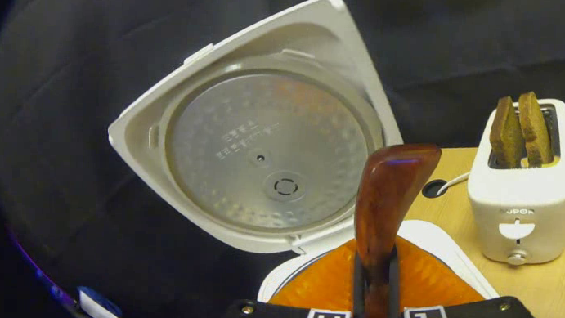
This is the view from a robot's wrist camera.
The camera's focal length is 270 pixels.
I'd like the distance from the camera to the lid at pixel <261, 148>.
The lid at pixel <261, 148> sits about 20.9 cm away.

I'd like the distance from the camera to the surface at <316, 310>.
The surface at <316, 310> sits about 7.5 cm away.

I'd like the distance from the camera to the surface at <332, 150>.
The surface at <332, 150> sits about 20.5 cm away.

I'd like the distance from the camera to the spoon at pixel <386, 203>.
The spoon at pixel <386, 203> sits about 9.2 cm away.

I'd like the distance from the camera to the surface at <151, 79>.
The surface at <151, 79> sits about 89.1 cm away.

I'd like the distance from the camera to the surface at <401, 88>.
The surface at <401, 88> sits about 63.3 cm away.

